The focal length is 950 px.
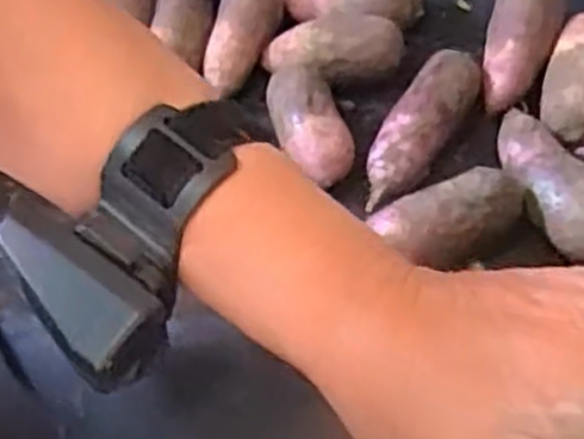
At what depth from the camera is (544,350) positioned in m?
0.275

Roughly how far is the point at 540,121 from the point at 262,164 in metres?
0.670

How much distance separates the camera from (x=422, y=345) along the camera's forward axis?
285 mm

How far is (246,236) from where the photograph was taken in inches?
12.06

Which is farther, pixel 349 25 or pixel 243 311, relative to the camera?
pixel 349 25

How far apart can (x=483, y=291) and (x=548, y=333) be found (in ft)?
0.090

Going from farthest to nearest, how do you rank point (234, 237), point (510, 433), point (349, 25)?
point (349, 25) → point (234, 237) → point (510, 433)

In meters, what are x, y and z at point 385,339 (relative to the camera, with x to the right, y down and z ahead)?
(0.029, 0.037, 0.291)

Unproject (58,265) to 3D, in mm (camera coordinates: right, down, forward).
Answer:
(-78, 15, 318)

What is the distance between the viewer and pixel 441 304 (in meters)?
0.296

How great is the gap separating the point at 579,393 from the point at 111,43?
19.0 centimetres

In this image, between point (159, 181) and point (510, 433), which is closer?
point (510, 433)

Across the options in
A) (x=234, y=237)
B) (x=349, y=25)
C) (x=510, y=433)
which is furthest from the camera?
(x=349, y=25)

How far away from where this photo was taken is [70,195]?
1.104 ft

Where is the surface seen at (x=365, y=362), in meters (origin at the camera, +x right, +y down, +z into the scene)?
(0.023, 0.044, 0.293)

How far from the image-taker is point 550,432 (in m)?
0.265

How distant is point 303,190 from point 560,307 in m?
0.092

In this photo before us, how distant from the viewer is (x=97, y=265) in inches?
12.42

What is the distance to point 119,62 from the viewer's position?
324 millimetres

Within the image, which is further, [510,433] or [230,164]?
[230,164]

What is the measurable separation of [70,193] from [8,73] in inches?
1.80

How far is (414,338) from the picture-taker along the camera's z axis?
28.7 cm
